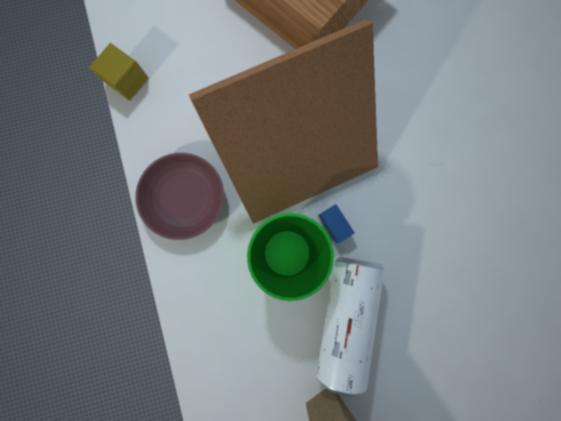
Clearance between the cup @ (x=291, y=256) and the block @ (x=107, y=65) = 9 inches
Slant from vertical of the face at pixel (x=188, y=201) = 90 degrees
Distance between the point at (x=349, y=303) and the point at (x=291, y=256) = 3 inches
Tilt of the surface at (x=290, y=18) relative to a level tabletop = 90 degrees
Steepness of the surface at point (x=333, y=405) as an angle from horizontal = 90 degrees
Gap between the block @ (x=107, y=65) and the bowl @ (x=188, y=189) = 3 inches
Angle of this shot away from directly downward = 5 degrees
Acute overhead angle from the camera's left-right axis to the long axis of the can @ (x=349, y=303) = 80 degrees
